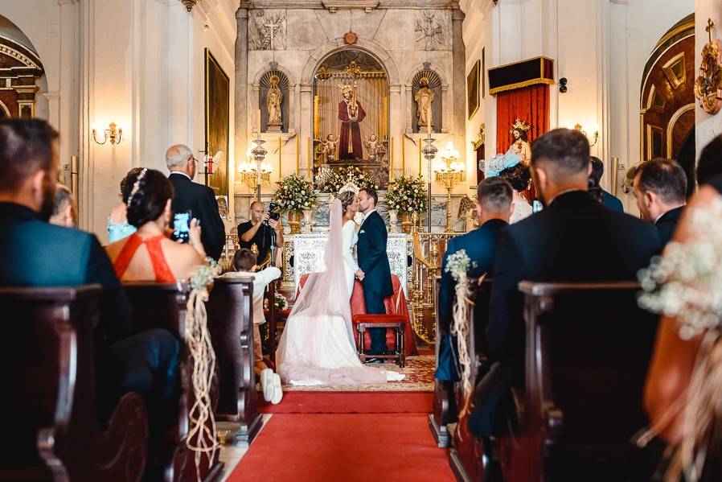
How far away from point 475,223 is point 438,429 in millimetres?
8614

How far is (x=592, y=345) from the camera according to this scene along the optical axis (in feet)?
7.83

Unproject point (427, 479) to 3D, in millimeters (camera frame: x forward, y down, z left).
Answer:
(3818, 1401, -391)

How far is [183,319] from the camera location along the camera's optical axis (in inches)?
128

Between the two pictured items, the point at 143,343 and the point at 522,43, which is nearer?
the point at 143,343

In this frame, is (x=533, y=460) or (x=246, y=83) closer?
(x=533, y=460)

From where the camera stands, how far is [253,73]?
15.4 meters

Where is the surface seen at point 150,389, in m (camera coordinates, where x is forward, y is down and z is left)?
(3.02, 0.69, 0.98)

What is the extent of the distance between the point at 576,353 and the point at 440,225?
12657 millimetres

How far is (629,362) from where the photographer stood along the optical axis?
239 cm

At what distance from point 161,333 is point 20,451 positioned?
0.97 meters

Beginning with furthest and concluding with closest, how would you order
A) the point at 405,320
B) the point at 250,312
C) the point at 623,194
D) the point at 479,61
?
the point at 479,61 → the point at 623,194 → the point at 405,320 → the point at 250,312

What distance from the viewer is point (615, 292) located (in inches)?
91.7

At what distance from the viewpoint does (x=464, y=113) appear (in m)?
15.4

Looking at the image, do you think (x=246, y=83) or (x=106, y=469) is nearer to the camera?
(x=106, y=469)

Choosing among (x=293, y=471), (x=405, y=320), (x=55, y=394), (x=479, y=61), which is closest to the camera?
(x=55, y=394)

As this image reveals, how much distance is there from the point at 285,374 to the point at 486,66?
781cm

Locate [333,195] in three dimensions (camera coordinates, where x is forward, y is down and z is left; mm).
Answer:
(12883, -894, 551)

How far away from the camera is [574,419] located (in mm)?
2408

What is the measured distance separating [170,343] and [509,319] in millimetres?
1598

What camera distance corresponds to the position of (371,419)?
5152 mm

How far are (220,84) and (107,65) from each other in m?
4.51

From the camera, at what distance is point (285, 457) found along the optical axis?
13.8ft
